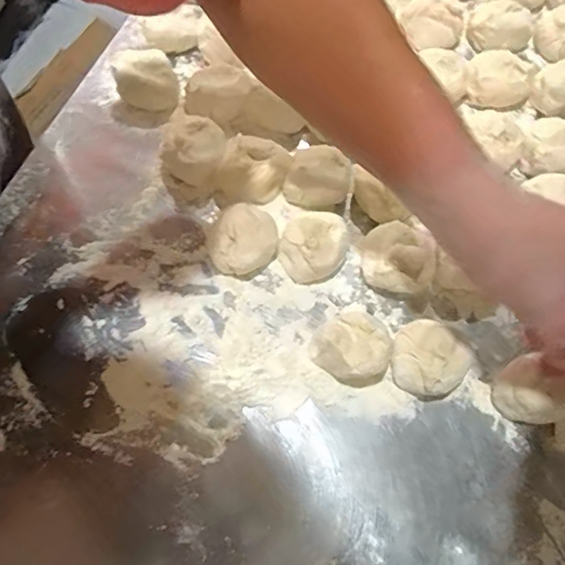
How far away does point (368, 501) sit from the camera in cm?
34.4

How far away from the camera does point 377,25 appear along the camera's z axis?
281 mm

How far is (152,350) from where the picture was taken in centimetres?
37.4

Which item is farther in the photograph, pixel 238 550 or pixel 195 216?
pixel 195 216

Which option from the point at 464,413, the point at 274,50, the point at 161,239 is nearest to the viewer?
the point at 274,50

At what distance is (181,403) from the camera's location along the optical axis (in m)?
0.358

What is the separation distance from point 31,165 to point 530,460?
43.5 centimetres

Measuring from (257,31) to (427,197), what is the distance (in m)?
0.130

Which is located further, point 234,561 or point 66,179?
point 66,179

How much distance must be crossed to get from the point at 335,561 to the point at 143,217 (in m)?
0.280

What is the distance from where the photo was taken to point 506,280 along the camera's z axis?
0.921ft

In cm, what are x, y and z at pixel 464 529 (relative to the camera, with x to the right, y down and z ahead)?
(11.2, 15.5, 33.5)

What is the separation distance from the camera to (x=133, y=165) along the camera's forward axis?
431 mm

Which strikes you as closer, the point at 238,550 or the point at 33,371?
the point at 238,550

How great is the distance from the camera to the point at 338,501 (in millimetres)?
344

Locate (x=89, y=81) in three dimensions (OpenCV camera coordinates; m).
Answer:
(-0.174, -0.179, 0.467)

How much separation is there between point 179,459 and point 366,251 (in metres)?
0.198

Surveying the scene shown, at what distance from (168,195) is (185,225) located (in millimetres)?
30

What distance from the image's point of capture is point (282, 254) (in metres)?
0.404

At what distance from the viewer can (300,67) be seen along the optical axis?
0.297m

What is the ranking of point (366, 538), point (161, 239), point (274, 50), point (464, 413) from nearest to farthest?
point (274, 50) < point (366, 538) < point (464, 413) < point (161, 239)

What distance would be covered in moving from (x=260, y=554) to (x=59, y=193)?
1.017ft

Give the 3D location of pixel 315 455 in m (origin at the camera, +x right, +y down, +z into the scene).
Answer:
(0.021, 0.117, 0.355)
